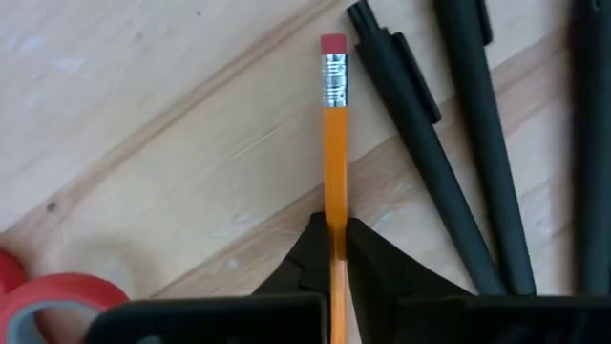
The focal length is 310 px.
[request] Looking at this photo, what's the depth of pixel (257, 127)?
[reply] approx. 92 mm
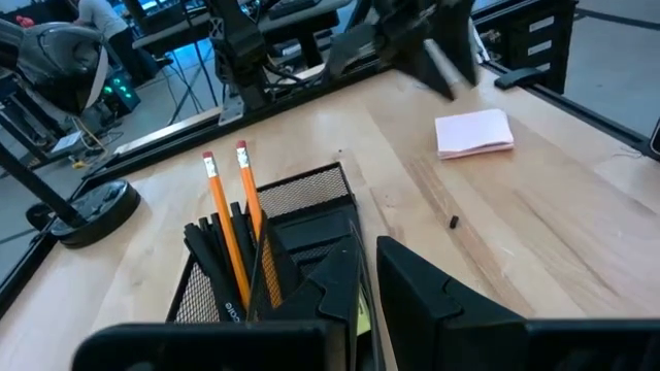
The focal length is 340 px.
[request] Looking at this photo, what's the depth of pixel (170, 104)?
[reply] approx. 3941 mm
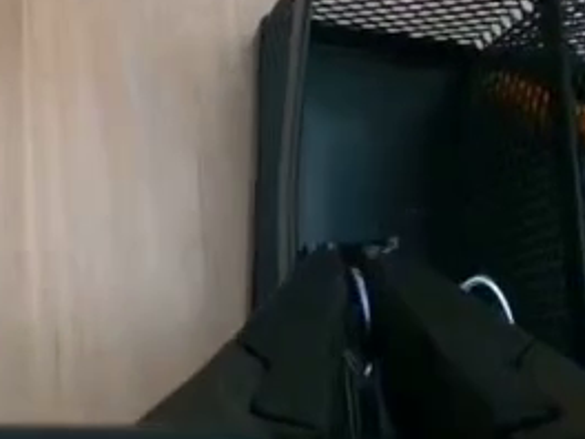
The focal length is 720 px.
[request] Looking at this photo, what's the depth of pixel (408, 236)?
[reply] approx. 154 mm
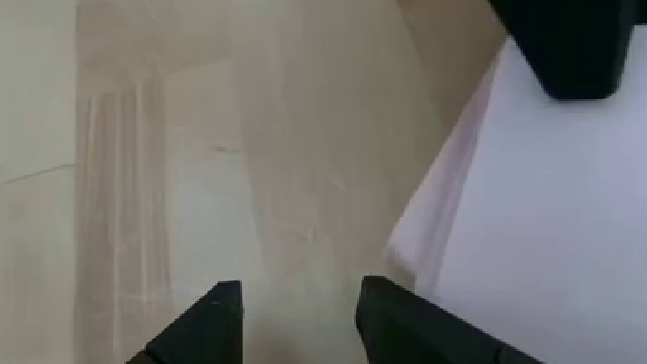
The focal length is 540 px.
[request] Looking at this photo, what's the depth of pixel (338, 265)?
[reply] approx. 121 mm
